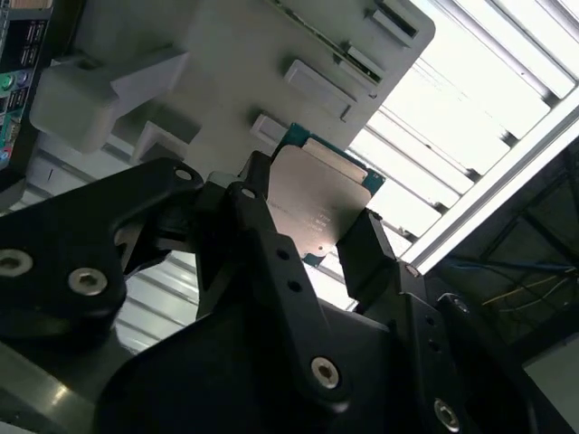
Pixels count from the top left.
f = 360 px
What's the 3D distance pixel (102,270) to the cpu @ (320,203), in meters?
Approx. 0.094 meters.
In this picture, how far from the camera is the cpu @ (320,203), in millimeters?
Approx. 145 millimeters.
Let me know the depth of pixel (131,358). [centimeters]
Approx. 6.0 centimeters.
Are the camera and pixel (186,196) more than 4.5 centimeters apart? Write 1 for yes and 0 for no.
1
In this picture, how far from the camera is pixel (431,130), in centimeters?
Approx. 29.5 centimeters.
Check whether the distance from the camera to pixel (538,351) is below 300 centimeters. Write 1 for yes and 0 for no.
1
